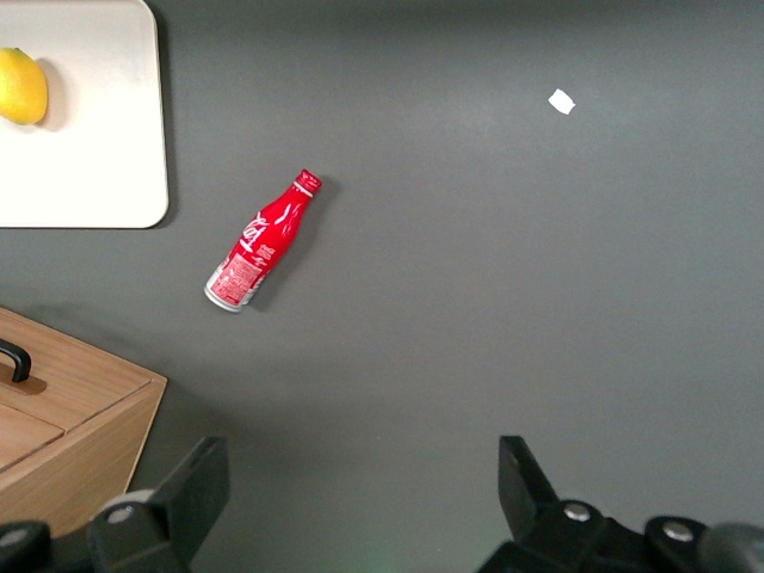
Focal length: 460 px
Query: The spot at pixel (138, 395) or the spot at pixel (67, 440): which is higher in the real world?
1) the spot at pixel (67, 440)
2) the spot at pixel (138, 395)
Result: 1)
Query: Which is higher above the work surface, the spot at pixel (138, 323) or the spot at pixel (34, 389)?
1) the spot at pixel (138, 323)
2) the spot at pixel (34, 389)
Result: 2)
